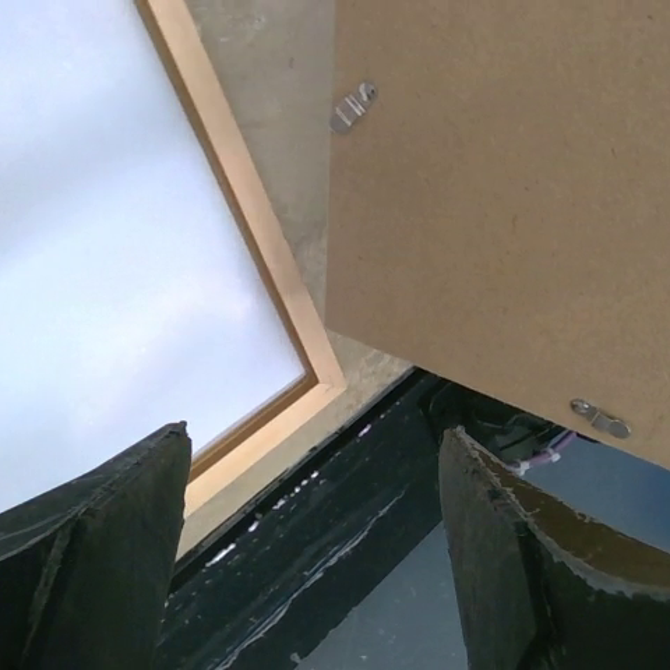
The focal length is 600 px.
Compared with the jaws, the metal clip at pixel [602, 422] is off to the right.
In the pointing direction, the distance still to close between the jaws and the metal clip at pixel [602, 422] is 5 cm.
